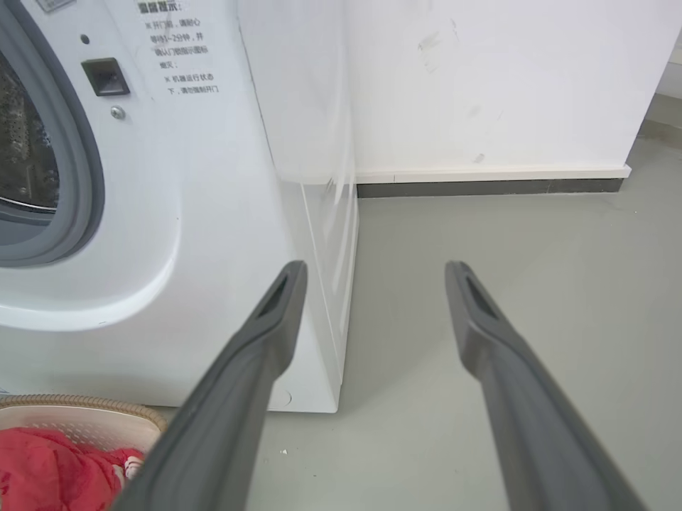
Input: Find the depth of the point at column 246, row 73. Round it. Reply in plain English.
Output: Looking through the camera, the point at column 246, row 73 is about 0.20m away.
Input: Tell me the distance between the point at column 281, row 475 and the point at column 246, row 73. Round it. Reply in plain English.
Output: Measured in 3D, the distance from the point at column 281, row 475 to the point at column 246, row 73 is 0.50m.
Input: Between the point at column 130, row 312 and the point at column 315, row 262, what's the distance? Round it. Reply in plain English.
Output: The vector from the point at column 130, row 312 to the point at column 315, row 262 has a length of 0.20m.
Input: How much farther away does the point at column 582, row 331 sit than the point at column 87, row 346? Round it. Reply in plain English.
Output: Seen from the camera, the point at column 582, row 331 lies further off than the point at column 87, row 346 by about 0.14m.
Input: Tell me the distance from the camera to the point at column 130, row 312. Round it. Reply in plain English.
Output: The point at column 130, row 312 appears at a camera distance of 0.37m.
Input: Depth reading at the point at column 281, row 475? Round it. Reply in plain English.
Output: Along the camera's viewing axis, the point at column 281, row 475 is 0.49m out.
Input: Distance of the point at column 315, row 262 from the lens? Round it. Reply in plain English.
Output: The picture puts the point at column 315, row 262 at a depth of 0.37m.
